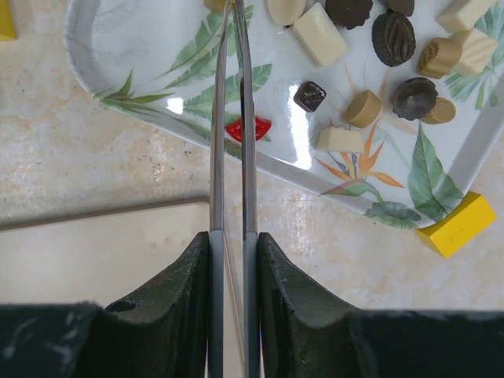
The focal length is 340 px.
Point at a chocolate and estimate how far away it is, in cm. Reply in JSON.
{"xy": [394, 41], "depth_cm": 22.8}
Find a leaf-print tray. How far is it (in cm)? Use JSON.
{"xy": [141, 42], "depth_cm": 23.2}
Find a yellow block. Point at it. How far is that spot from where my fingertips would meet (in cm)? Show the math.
Where the fingertips would meet: at (236, 238), depth ~ 14.9 cm
Yellow block: at (447, 235), depth ~ 25.9 cm
Ahead = object depth - fingertip depth = 25.9 - 14.9 = 11.0 cm
Right of the fingertips ~ 15.9 cm
Down from the fingertips ~ 1.4 cm
Straight-line distance = sqrt(ahead**2 + right**2 + down**2) = sqrt(11.0**2 + 15.9**2 + 1.4**2) = 19.4 cm
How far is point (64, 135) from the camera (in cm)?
24.6
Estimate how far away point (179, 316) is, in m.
0.066
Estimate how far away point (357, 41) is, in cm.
24.0
